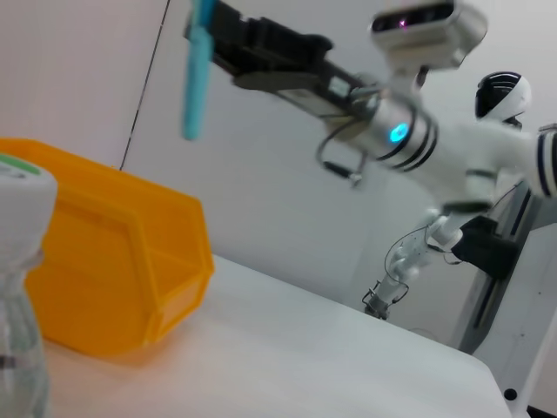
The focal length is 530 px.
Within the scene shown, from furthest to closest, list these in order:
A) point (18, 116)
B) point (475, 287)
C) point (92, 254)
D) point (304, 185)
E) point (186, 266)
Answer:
point (475, 287) > point (304, 185) > point (18, 116) > point (186, 266) > point (92, 254)

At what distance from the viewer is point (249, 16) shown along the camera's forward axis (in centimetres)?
80.0

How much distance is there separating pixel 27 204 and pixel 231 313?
49.8 cm

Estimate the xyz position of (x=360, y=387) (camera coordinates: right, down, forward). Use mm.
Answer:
(84, 169, 512)

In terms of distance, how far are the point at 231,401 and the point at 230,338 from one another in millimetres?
118

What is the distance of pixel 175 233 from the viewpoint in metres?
0.51

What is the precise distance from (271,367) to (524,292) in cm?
163.6

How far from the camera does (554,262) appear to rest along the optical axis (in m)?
1.82

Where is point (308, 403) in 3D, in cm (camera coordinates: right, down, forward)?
(3.0, 16.1, 44.7)

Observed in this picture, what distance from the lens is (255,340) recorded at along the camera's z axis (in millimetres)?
537

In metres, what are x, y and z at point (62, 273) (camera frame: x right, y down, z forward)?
(-0.155, 0.045, 0.393)

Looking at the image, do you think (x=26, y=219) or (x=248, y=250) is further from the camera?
(x=248, y=250)

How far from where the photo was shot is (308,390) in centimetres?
47.0

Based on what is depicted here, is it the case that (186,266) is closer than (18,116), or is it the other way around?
(186,266)

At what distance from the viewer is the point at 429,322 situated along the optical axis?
226.8 cm

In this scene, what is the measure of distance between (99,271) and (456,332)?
6.370ft

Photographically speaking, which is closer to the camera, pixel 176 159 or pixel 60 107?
pixel 60 107

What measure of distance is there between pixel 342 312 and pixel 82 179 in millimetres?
392

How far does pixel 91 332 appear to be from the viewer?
398mm

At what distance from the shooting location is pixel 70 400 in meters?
0.35

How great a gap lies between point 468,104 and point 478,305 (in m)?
0.80

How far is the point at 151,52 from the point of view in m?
0.83

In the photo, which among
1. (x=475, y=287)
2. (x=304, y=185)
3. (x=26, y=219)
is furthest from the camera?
(x=475, y=287)
